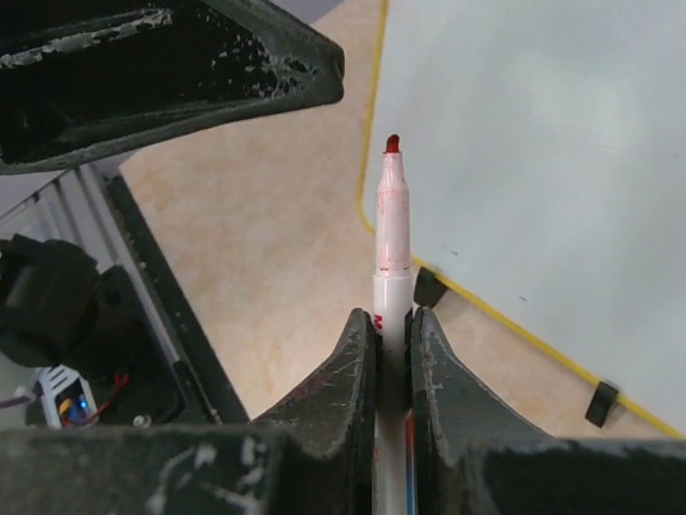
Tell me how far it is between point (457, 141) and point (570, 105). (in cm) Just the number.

8.9

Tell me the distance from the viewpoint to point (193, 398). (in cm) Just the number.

49.4

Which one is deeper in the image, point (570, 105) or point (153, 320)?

point (153, 320)

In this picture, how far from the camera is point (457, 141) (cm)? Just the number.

37.4

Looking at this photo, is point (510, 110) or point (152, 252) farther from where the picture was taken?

point (152, 252)

